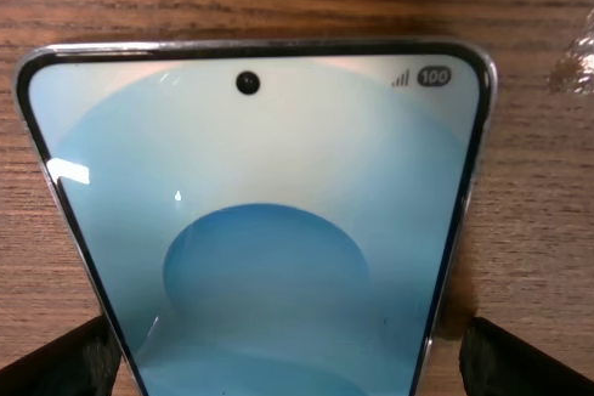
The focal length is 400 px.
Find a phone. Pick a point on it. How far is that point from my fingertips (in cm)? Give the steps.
Where the fingertips would meet: at (293, 336), depth ≈ 9.5 cm
Phone: at (260, 163), depth ≈ 6.6 cm
Forward = object depth - fingertip depth = 6.6 - 9.5 = -2.9 cm
Right of the fingertips ≈ -0.5 cm
Down from the fingertips ≈ -3.9 cm
Straight-line distance = √(forward² + right² + down²) = √((-2.9)² + (-0.5)² + (-3.9)²) = 4.9 cm
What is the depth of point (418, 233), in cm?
7.5
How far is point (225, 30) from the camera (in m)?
0.060
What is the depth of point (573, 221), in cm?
7.9
